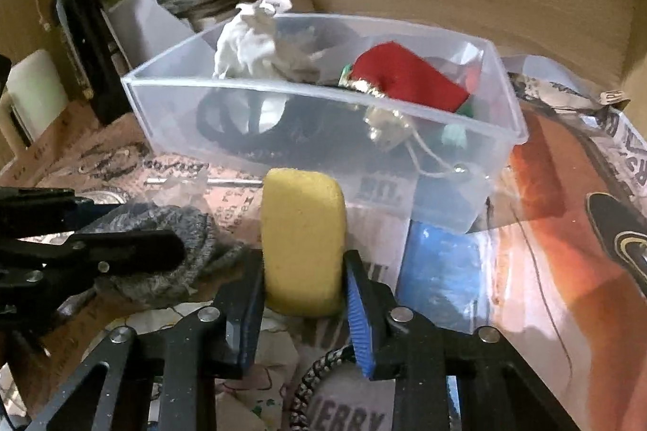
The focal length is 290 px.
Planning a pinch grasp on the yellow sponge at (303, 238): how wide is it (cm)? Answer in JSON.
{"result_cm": 3.2}
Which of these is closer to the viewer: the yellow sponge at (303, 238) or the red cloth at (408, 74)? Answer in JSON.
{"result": "yellow sponge"}
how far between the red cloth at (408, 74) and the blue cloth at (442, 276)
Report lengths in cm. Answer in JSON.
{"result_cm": 13.8}
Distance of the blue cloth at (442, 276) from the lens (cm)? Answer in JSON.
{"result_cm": 13.0}
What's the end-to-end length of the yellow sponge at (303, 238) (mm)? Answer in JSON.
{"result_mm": 60}
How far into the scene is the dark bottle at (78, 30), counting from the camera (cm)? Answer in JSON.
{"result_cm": 24.0}
